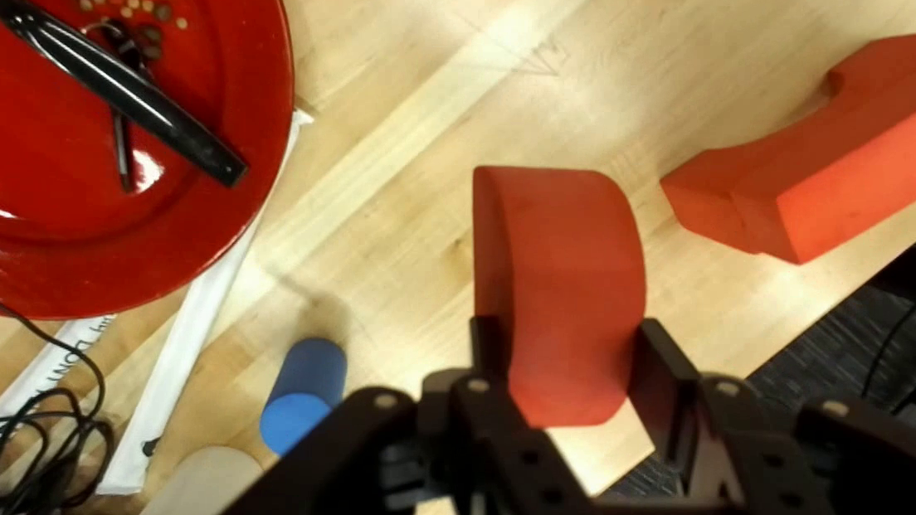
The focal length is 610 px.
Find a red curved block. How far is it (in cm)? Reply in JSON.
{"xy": [573, 259], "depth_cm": 16.0}
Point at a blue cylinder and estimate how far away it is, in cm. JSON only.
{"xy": [304, 395], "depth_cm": 30.9}
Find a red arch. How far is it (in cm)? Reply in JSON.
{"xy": [839, 150], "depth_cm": 27.0}
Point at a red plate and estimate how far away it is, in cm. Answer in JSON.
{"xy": [11, 176], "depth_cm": 33.1}
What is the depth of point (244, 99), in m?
0.321
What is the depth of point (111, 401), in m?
0.379
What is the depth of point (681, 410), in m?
0.134
